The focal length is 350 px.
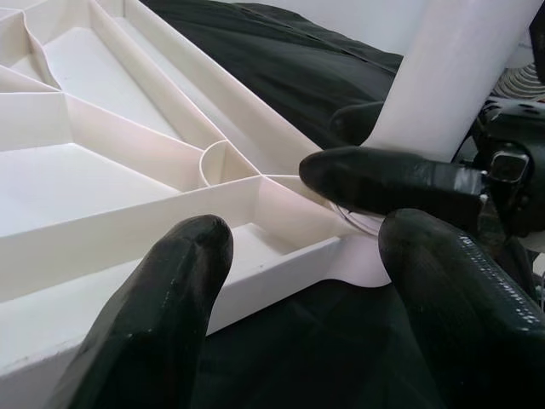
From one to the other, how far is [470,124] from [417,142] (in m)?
0.020

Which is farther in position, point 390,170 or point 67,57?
point 67,57

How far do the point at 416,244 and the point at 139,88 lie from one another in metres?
0.254

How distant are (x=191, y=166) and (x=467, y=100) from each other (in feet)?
0.424

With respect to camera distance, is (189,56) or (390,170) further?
(189,56)

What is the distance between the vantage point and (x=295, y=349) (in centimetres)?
14.2

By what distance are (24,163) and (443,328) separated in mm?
208

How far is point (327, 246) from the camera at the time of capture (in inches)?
5.82

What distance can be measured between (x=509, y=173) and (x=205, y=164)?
5.31 inches

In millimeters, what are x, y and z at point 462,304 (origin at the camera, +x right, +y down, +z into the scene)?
(34, 19, 63)

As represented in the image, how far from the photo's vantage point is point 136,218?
14.0cm

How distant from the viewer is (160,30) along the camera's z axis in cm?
31.8

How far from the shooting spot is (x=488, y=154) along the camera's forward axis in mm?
130

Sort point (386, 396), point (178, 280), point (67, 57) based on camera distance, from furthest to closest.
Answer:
1. point (67, 57)
2. point (386, 396)
3. point (178, 280)

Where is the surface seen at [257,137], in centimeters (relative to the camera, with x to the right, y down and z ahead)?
(-1.3, -4.5, 24.0)

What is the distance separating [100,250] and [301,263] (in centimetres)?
8.0

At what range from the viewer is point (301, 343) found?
5.69 inches

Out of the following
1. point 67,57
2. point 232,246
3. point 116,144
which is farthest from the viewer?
point 67,57

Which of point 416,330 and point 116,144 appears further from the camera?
point 116,144

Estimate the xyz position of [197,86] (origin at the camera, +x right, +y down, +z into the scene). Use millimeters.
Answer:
(-63, -95, 282)

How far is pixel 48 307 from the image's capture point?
0.124 meters

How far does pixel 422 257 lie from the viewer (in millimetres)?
76

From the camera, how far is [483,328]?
5.8cm
